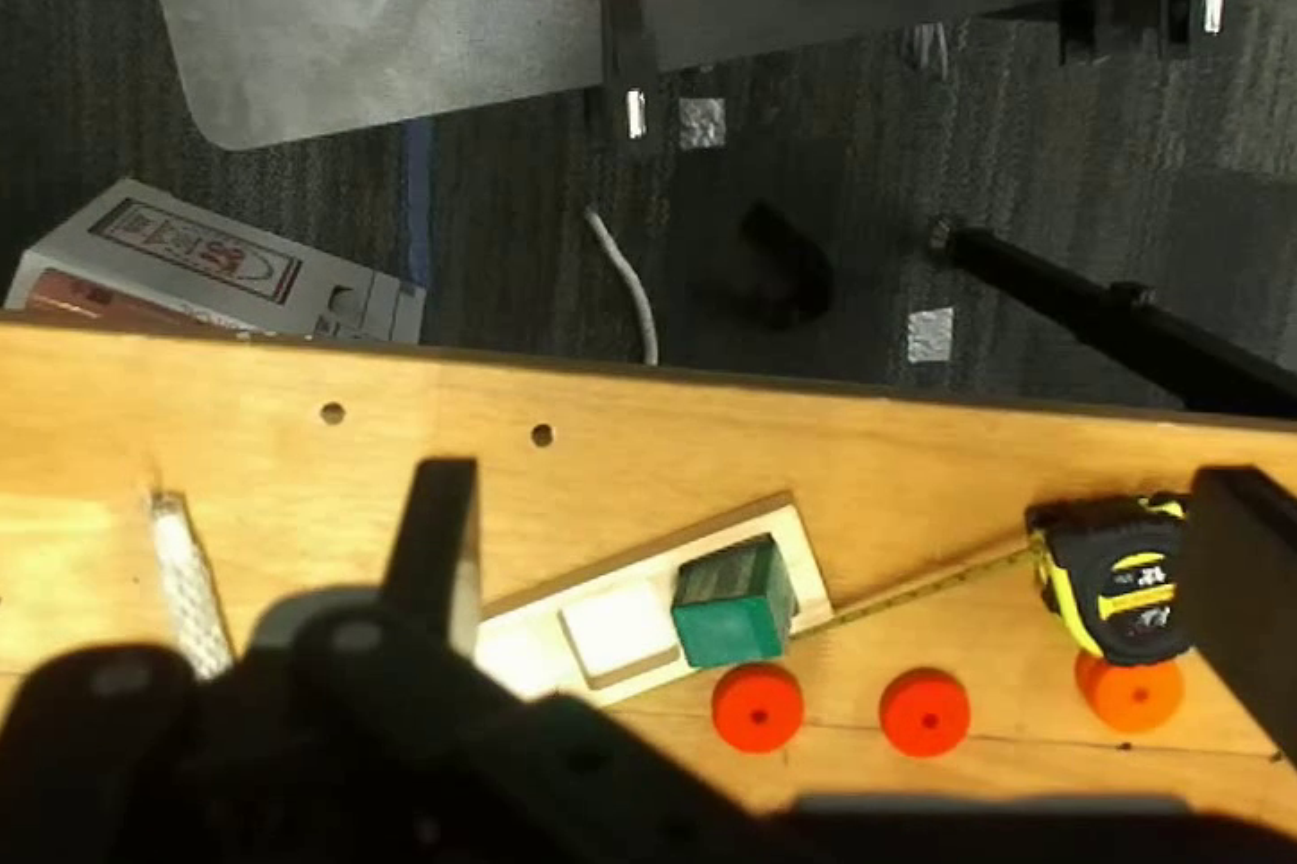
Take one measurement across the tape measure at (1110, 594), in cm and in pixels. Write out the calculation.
True size ≈ 6.2 cm
Edge pixels: (1103, 499), (1115, 662)
Size in pixels = √((1115 − 1103)² + (662 − 499)²) = 163 px
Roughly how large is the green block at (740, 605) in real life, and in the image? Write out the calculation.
True size ≈ 4.7 cm
Edge pixels: (674, 628), (791, 588)
Size in pixels = √((791 − 674)² + (628 − 588)²) = 124 px
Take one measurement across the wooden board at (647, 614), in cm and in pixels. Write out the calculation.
True size ≈ 5.7 cm
Edge pixels: (624, 553), (673, 681)
Size in pixels = √((673 − 624)² + (681 − 553)²) = 137 px
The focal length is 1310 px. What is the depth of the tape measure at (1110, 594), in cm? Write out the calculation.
Distance = focal length × true size / size in pixels = 1310 × 6.2 / 163 = 49.8 cm
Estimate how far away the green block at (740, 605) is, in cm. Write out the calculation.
Distance = focal length × true size / size in pixels = 1310 × 4.7 / 124 = 49.7 cm
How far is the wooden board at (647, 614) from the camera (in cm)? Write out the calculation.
Distance = focal length × true size / size in pixels = 1310 × 5.7 / 137 = 54.5 cm
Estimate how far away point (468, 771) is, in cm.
9.0
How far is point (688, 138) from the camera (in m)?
1.428
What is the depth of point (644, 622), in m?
0.528
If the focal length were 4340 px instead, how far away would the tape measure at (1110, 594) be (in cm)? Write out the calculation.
Distance = focal length × true size / size in pixels = 4340 × 6.2 / 163 = 165.1 cm
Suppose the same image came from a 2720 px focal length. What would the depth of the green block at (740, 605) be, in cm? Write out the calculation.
Distance = focal length × true size / size in pixels = 2720 × 4.7 / 124 = 103.1 cm
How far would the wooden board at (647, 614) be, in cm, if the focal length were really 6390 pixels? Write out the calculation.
Distance = focal length × true size / size in pixels = 6390 × 5.7 / 137 = 265.9 cm
